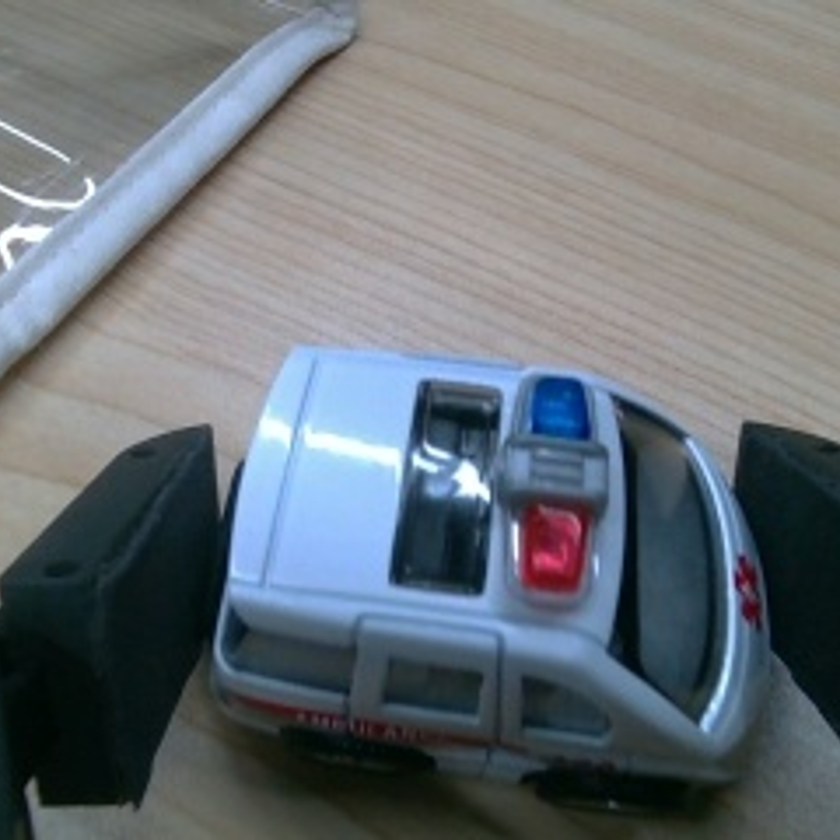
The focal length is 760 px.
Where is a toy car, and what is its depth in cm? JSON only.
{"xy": [495, 600], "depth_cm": 7.0}
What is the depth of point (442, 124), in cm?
14.8
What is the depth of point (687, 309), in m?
0.126
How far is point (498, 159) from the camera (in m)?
0.143
